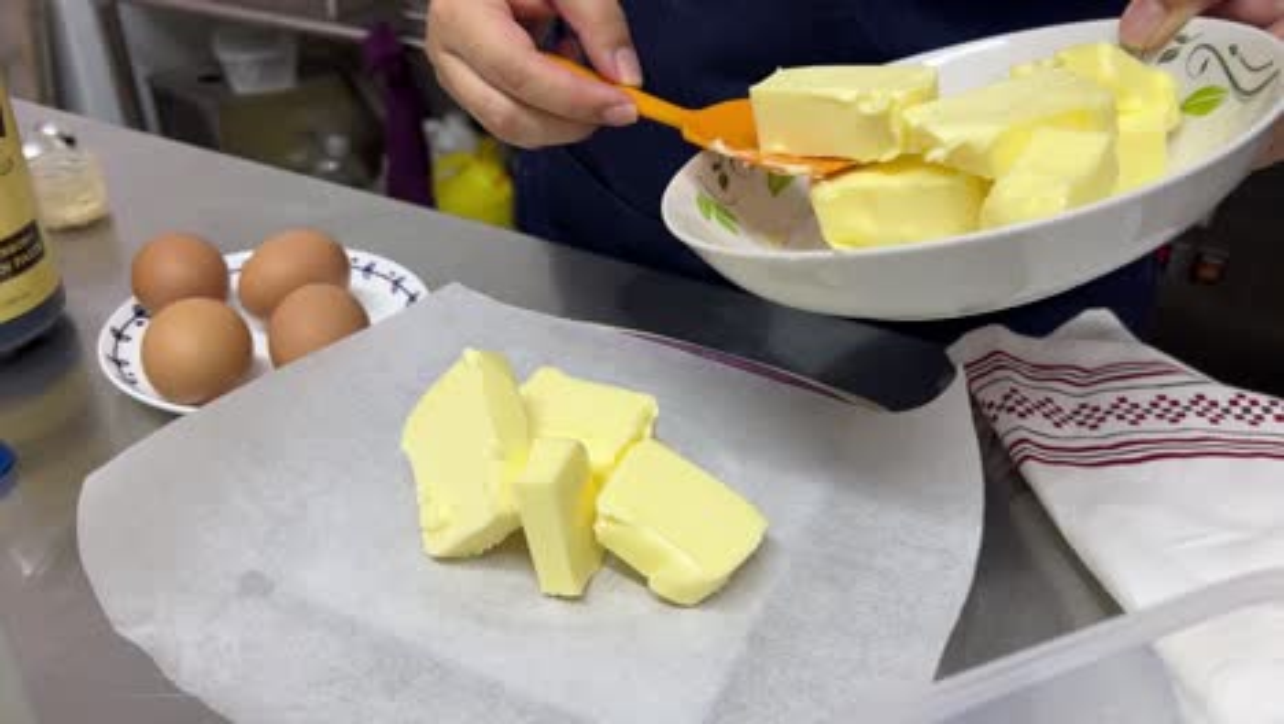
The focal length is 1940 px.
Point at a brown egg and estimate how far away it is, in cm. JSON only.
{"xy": [289, 267], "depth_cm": 95.8}
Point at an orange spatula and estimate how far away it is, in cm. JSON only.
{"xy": [720, 130], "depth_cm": 83.3}
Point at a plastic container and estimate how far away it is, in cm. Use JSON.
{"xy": [256, 58], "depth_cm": 172.0}
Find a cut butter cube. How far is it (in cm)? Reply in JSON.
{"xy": [467, 456], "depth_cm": 81.7}
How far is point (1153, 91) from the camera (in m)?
0.801
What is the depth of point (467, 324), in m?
0.933
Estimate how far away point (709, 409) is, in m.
0.884
